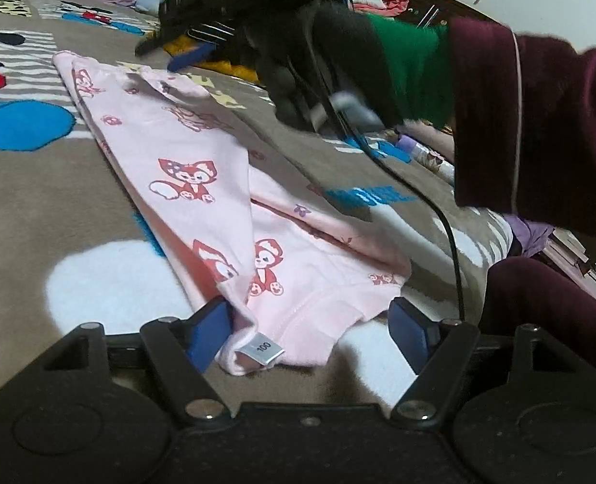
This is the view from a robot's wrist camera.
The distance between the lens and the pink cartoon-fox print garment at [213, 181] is 8.4 inches.
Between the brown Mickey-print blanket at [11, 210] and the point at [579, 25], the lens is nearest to the brown Mickey-print blanket at [11, 210].
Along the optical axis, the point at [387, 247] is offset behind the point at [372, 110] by 1.8 inches.
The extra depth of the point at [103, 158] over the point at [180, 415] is 5.1 inches.
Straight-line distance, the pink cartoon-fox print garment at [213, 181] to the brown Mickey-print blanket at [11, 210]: 4.8 inches.
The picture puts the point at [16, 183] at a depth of 5.3 inches.
